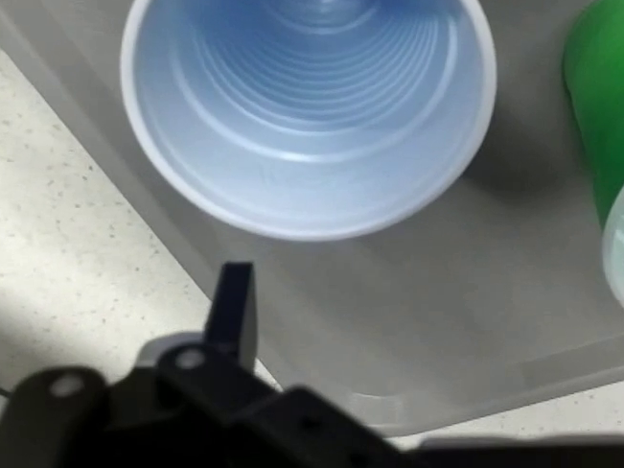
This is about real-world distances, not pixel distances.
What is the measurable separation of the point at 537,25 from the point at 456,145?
13.2 centimetres

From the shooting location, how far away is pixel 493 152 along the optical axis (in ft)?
1.045

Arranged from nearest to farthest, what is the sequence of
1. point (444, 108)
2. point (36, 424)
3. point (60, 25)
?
1. point (36, 424)
2. point (444, 108)
3. point (60, 25)

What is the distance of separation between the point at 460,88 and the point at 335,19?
0.103 metres

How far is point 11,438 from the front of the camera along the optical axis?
0.312 feet

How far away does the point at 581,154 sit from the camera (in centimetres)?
31.6

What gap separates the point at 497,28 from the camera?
282mm

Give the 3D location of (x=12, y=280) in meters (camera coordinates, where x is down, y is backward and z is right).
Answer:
(0.026, -0.392, -0.167)

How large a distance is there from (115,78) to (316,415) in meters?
0.250

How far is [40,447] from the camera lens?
3.67 inches

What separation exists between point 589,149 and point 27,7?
0.737 ft

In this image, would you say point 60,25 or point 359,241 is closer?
point 60,25

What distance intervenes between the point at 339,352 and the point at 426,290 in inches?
2.74

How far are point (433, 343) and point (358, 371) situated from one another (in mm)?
51

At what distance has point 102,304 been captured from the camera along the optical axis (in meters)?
0.400

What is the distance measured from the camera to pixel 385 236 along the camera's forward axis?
353 millimetres

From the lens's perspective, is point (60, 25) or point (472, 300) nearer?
point (60, 25)

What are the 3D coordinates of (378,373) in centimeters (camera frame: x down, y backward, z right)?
(8.3, -41.9, 3.9)

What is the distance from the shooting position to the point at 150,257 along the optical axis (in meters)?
0.376

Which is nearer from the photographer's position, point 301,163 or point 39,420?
point 39,420

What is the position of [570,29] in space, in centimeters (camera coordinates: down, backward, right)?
(-8.3, -28.0, 10.5)

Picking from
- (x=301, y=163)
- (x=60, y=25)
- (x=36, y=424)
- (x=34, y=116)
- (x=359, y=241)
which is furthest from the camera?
(x=359, y=241)

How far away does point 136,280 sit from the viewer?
38.6cm
